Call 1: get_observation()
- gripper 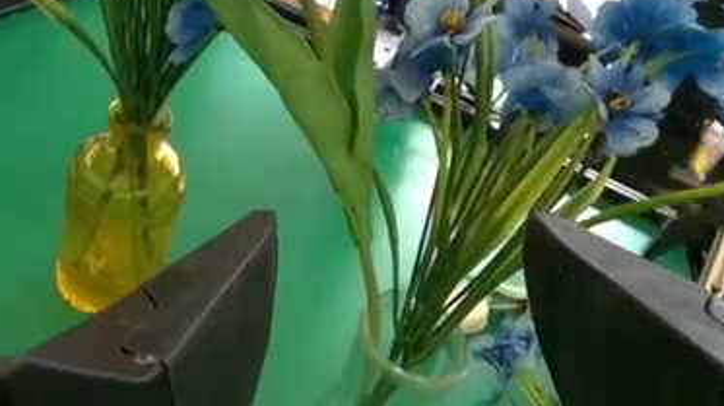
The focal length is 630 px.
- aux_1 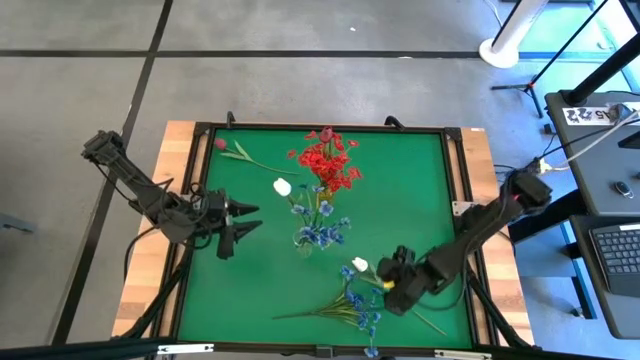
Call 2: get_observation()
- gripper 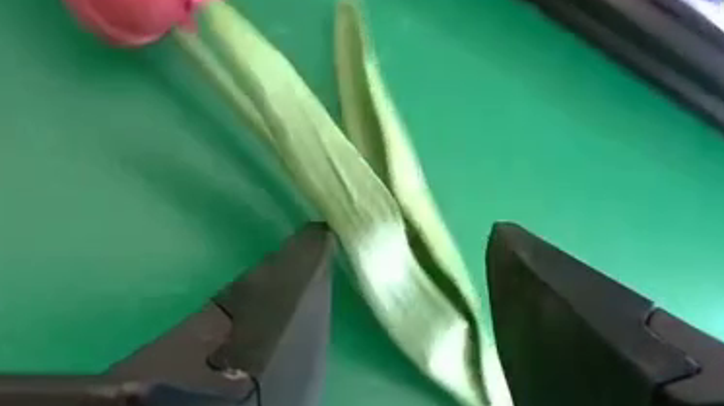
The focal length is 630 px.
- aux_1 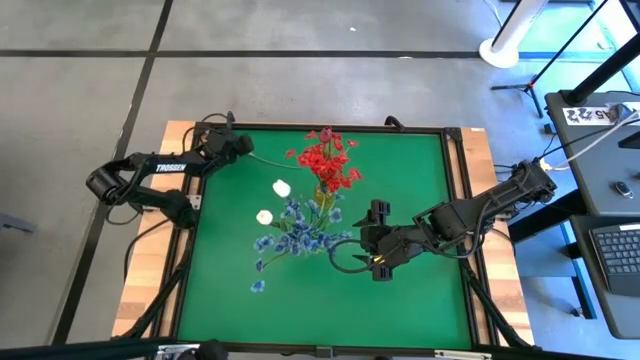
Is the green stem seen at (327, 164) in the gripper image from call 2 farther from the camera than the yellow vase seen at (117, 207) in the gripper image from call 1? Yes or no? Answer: no
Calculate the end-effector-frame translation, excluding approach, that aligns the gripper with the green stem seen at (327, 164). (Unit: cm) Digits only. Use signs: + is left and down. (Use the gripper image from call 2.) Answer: (+1.1, -0.3)
